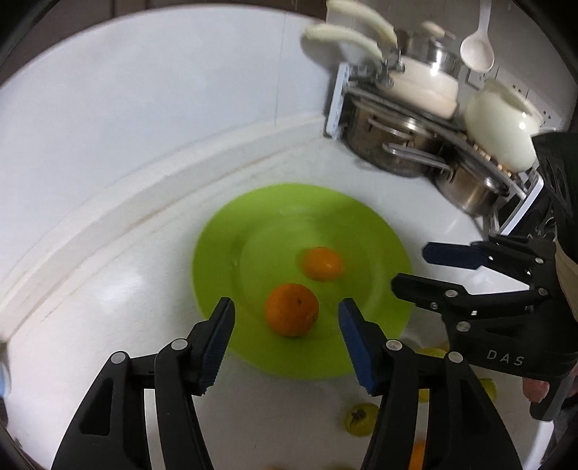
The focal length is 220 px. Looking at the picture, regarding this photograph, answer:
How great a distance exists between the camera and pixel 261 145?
0.324m

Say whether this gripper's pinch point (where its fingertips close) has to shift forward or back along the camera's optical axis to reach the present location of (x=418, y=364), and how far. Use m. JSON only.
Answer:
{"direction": "back", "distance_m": 0.066}

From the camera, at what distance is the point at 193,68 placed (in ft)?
0.576

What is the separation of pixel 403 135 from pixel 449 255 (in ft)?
0.783

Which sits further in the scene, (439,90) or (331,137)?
(331,137)

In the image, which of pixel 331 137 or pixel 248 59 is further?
pixel 331 137

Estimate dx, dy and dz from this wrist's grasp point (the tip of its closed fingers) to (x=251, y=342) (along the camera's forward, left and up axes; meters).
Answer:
(0.028, 0.027, -0.040)

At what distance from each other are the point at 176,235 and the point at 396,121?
0.359 meters

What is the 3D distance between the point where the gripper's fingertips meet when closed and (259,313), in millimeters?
61

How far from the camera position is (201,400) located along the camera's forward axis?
0.136 metres

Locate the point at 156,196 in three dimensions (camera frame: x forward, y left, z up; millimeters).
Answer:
(239, 164, 61)

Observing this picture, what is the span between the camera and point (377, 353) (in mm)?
72

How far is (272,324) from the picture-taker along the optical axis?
0.158m

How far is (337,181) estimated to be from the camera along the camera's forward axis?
0.327 meters

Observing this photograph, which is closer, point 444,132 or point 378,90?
point 444,132

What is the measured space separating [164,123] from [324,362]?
0.959ft

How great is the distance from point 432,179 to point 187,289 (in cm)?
48.3

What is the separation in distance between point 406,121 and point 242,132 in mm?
261

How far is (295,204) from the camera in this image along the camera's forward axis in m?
0.265

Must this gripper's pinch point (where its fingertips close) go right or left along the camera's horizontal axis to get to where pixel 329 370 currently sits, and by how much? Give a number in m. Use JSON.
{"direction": "right", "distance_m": 0.033}

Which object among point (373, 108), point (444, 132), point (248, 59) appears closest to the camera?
point (248, 59)

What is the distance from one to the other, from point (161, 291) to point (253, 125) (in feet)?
0.877

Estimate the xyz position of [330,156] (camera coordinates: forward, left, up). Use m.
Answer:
(0.376, -0.080, 0.161)

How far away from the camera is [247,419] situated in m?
0.131

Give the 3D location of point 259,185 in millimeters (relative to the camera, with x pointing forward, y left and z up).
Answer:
(303, 38, 84)

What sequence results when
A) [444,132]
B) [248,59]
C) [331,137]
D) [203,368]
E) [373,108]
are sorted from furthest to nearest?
1. [331,137]
2. [373,108]
3. [444,132]
4. [248,59]
5. [203,368]

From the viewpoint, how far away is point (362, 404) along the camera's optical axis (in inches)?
5.21
